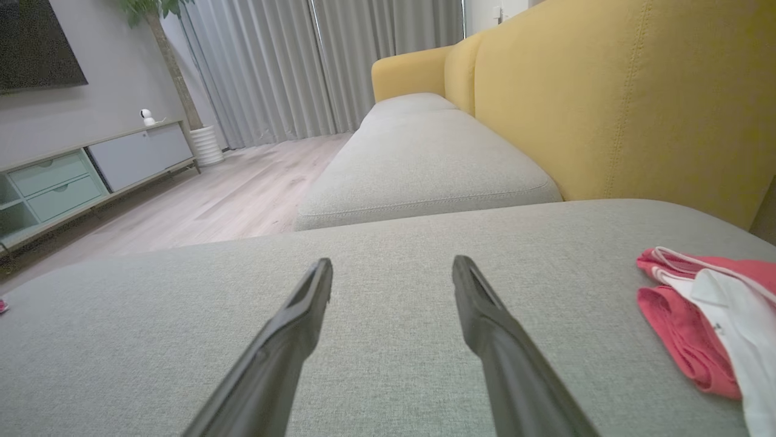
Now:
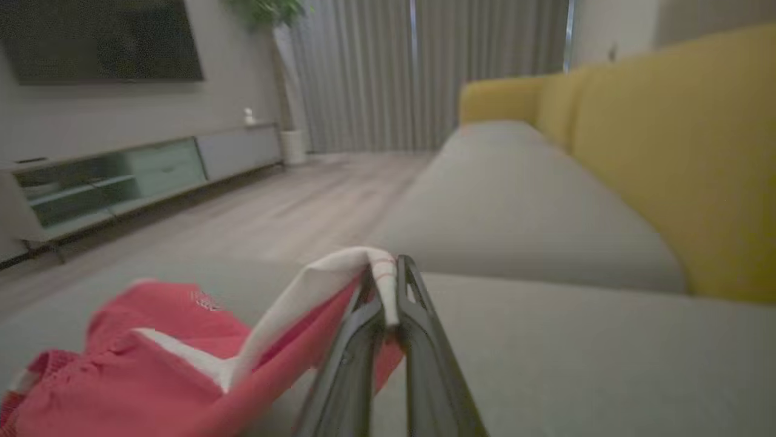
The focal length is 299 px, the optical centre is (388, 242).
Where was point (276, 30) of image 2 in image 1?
[163, 20]
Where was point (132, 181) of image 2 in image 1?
[20, 206]
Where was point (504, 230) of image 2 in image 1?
[413, 180]
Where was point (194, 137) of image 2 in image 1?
[86, 147]
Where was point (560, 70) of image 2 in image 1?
[459, 41]
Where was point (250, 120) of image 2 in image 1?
[149, 122]
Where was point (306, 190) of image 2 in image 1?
[228, 187]
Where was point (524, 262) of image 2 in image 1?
[432, 203]
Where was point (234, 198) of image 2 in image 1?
[147, 209]
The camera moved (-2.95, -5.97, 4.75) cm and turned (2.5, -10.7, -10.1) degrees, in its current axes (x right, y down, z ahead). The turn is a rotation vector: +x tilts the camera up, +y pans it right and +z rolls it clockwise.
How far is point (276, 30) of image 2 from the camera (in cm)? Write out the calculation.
In image 1: (163, 20)
Lens distortion: too large to triangulate
Depth ≈ 304.7 cm
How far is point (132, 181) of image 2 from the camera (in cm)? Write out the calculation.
In image 1: (20, 206)
Lens distortion: too large to triangulate
Depth ≈ 176.3 cm
